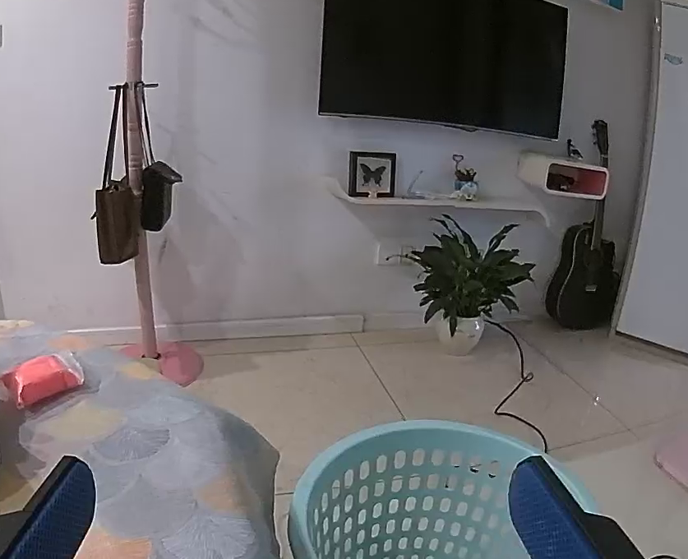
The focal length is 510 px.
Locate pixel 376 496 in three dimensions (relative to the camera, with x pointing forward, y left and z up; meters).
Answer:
(0.458, -0.034, -0.208)

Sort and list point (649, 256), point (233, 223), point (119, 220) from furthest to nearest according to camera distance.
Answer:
point (649, 256), point (233, 223), point (119, 220)

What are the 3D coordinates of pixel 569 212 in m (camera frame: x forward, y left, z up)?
(2.163, -1.038, 0.323)

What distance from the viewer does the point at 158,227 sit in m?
1.520

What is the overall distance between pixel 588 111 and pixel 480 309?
1081mm

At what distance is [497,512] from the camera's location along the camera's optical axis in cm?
45.2

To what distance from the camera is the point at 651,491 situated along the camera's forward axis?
711mm

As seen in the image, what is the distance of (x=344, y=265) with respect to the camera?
1.991 metres

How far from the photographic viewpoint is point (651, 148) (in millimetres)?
1889

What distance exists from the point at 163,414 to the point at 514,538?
35.1 cm

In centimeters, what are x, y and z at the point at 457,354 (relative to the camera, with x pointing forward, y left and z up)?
(193.8, -44.7, -28.9)

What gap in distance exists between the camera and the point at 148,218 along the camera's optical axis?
148.9 cm

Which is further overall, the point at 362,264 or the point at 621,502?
the point at 362,264

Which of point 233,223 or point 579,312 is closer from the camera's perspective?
point 233,223

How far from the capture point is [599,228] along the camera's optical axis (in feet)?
7.144

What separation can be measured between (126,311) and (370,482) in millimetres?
1612

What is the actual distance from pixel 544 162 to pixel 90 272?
183.9 cm

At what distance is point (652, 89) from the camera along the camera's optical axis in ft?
6.114

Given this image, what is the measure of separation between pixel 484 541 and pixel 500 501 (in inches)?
2.27

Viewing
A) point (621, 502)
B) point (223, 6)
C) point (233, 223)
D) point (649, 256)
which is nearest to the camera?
point (621, 502)

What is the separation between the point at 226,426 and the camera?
36.6 centimetres

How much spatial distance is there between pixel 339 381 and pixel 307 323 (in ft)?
1.205

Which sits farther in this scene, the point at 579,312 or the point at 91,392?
the point at 579,312
